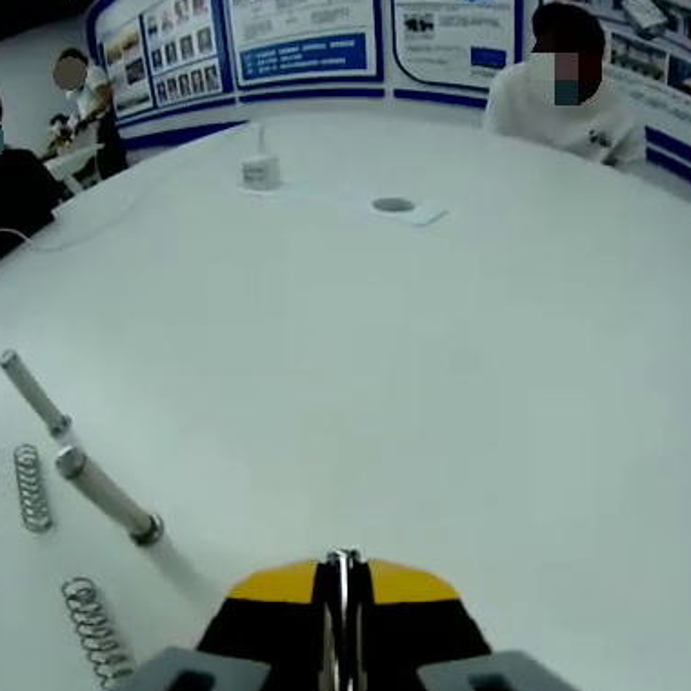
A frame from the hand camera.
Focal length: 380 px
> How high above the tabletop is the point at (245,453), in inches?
~0.0 inches
